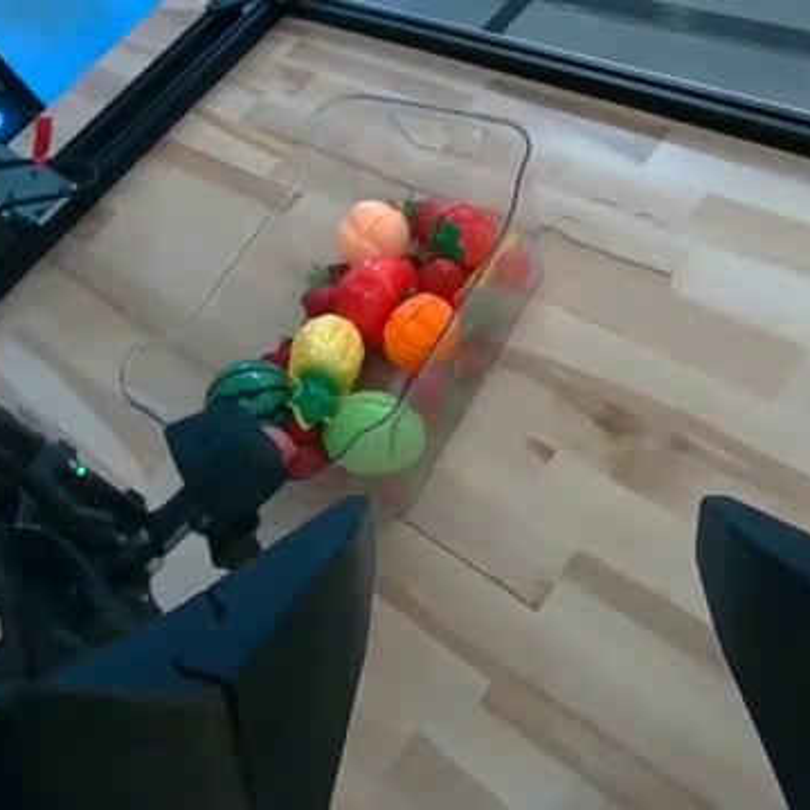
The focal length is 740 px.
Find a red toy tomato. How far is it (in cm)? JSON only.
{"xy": [469, 232], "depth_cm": 50.1}
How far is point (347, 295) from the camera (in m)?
0.481
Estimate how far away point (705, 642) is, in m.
0.377
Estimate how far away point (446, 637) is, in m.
0.412
